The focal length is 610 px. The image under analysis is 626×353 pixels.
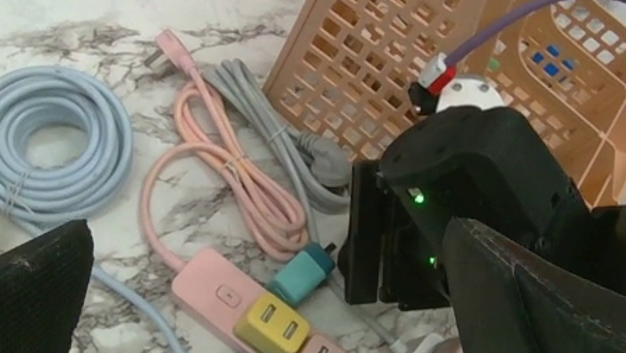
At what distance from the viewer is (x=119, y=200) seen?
18.35 inches

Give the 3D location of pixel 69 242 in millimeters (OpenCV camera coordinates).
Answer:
(-53, 14, 131)

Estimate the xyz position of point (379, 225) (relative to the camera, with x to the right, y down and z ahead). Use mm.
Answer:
(43, 32, 401)

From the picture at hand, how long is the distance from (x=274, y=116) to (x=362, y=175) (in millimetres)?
144

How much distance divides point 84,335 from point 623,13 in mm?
765

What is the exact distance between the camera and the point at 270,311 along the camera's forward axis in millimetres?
396

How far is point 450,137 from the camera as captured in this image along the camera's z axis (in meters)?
0.283

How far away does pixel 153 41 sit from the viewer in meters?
0.539

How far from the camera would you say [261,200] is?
479mm

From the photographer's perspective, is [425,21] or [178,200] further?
[178,200]

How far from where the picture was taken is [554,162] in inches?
11.17

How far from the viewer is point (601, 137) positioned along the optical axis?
0.552 metres

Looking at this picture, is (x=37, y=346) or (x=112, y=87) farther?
(x=112, y=87)

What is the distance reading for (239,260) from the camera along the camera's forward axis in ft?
1.577

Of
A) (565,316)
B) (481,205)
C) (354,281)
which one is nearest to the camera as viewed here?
(565,316)

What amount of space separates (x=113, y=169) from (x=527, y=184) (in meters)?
0.294

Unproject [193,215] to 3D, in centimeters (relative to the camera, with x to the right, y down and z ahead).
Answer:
(-9.6, 3.1, 48.3)

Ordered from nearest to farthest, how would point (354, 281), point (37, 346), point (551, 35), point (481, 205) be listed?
point (37, 346), point (481, 205), point (354, 281), point (551, 35)

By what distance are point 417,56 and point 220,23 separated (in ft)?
0.789

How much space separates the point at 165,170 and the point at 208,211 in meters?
0.049

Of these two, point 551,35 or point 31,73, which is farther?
point 551,35

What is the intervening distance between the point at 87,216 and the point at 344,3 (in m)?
0.246

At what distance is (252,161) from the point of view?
0.523 meters
